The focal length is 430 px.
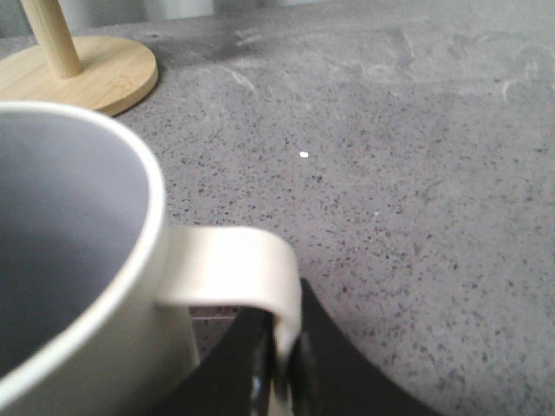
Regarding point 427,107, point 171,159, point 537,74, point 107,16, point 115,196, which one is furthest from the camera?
point 107,16

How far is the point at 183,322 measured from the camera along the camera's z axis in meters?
0.096

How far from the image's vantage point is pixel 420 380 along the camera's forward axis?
0.147 m

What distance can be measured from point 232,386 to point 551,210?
19.4cm

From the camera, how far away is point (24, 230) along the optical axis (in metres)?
0.115

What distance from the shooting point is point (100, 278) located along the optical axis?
5.01 inches

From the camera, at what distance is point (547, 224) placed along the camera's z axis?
197 mm

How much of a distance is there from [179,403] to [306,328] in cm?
3.0

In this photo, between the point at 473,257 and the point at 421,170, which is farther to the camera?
the point at 421,170

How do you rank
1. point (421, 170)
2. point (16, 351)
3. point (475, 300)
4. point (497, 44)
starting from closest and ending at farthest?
point (16, 351) → point (475, 300) → point (421, 170) → point (497, 44)

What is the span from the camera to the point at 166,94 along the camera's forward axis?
1.014 ft

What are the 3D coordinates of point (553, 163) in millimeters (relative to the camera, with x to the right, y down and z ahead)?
(148, -18, 229)

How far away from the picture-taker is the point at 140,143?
90 mm

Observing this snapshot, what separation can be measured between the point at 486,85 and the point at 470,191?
116 mm

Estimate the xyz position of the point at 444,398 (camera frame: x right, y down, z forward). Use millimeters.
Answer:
(56, 66, 143)

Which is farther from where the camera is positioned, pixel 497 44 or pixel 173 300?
pixel 497 44

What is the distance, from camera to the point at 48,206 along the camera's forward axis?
0.112 m

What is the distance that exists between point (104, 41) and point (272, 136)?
0.189 metres

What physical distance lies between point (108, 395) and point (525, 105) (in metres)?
0.288

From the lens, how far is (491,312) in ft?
0.542

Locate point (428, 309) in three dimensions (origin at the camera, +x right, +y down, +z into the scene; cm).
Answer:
(6.0, 4.4, 16.7)

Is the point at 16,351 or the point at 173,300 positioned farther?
the point at 16,351

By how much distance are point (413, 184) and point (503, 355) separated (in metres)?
0.095
